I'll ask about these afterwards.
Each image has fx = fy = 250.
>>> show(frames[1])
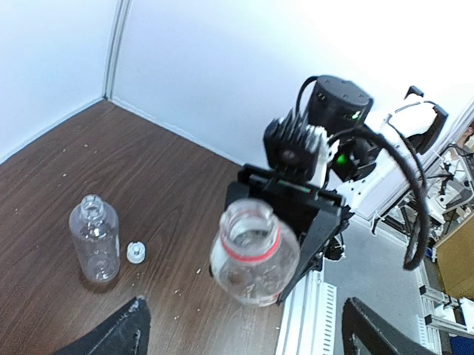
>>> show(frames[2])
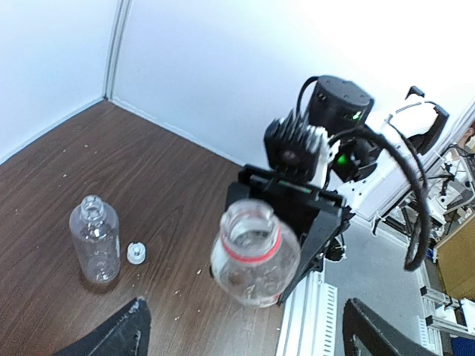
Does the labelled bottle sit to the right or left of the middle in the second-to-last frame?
Left.

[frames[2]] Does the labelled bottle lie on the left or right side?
Left.

